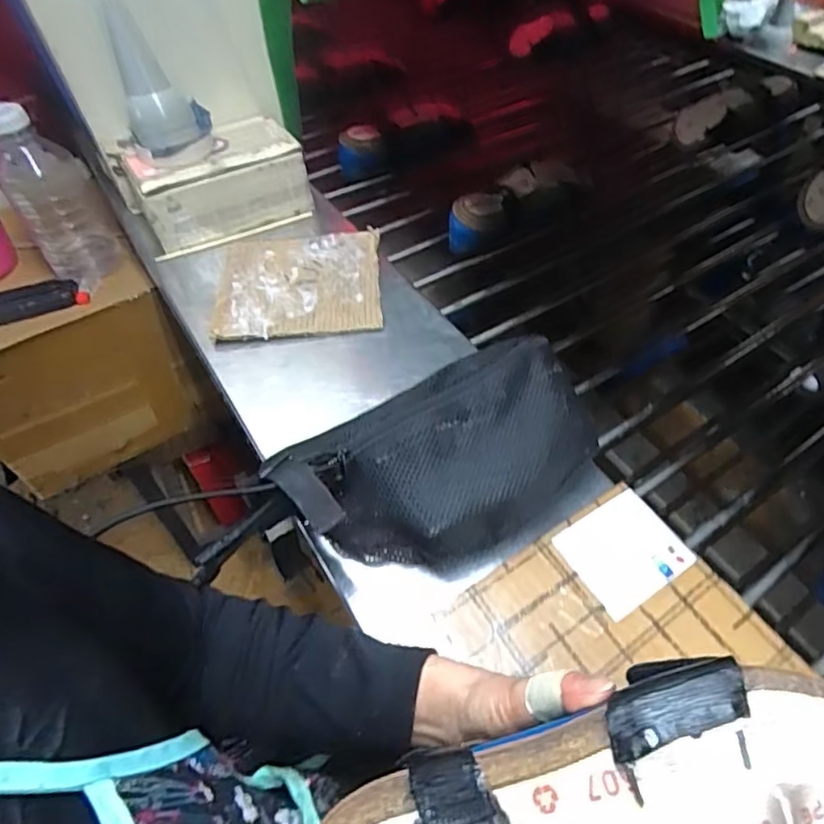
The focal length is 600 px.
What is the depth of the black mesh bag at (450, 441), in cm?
46.5
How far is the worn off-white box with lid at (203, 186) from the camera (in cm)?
74.3
